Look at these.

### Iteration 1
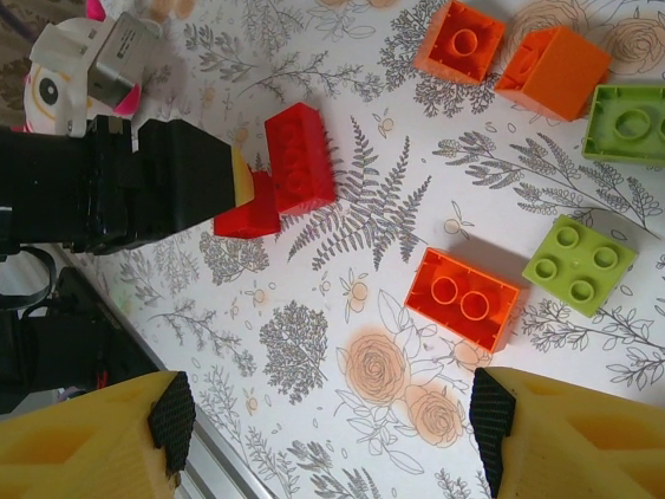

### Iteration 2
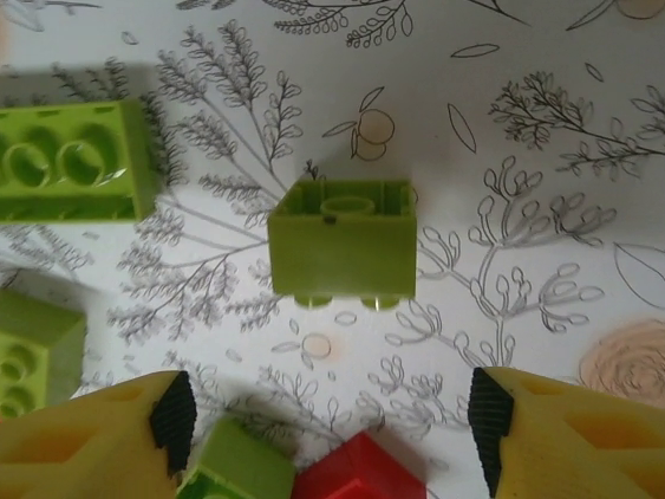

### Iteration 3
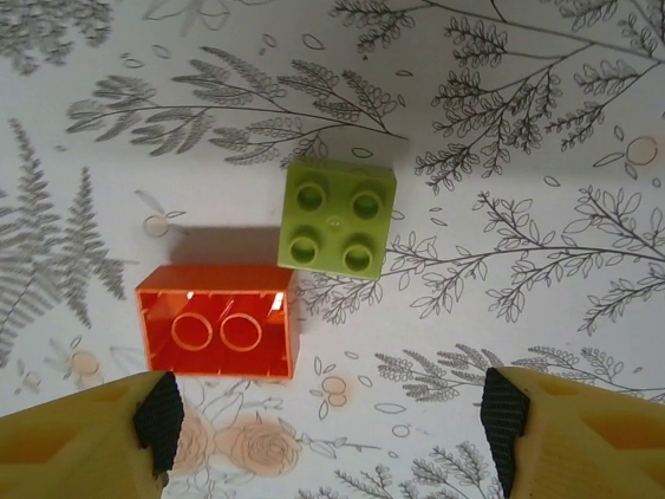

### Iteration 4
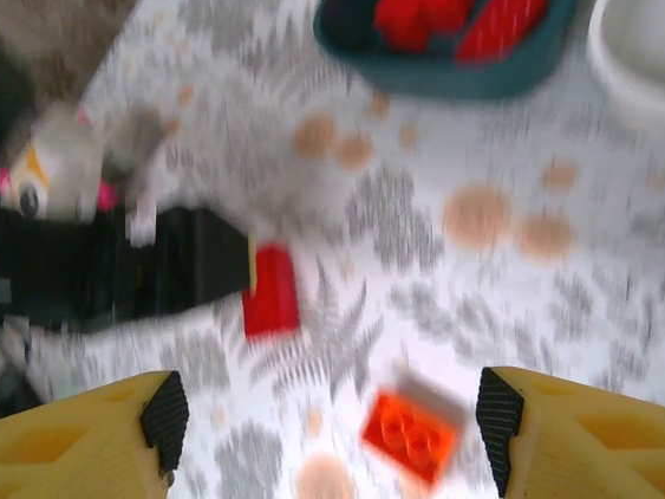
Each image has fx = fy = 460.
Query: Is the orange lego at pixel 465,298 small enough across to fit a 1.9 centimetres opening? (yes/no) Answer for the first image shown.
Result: no
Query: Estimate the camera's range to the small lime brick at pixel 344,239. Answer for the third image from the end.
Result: about 9.7 centimetres
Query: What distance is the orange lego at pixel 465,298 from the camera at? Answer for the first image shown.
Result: about 21.4 centimetres
